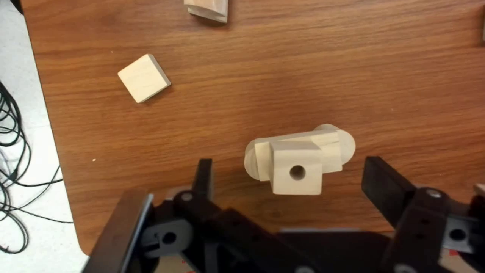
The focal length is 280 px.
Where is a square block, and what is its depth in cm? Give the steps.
Location: (144, 78)
Edges: (127, 89), (160, 67)
Apparent span = sqrt((160 - 127)**2 + (89 - 67)**2) = 40 px
Physical span ~ 3.3 cm
Distance = focal length * physical span / apparent span = 280 * 3.3 / 40 = 23.1 cm
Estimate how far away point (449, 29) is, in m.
0.223
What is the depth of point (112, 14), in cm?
23.1
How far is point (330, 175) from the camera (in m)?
0.249
